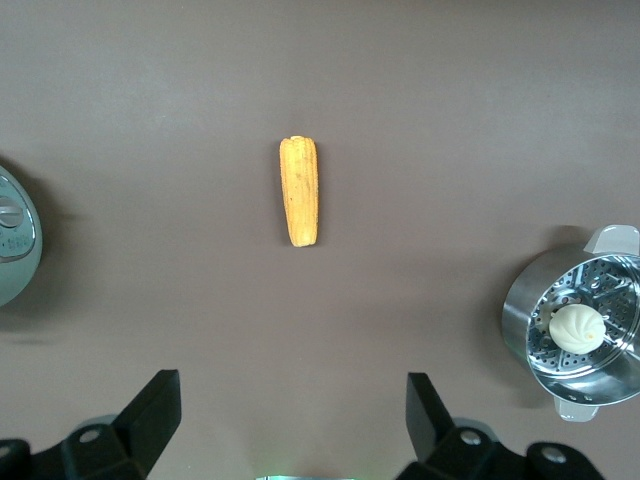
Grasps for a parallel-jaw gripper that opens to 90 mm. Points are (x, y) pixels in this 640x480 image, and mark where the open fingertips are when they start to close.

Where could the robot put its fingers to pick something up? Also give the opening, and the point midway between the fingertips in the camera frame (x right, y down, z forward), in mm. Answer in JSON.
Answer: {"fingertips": [[276, 191], [324, 191]], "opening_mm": 70, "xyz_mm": [-32, -73, 562]}

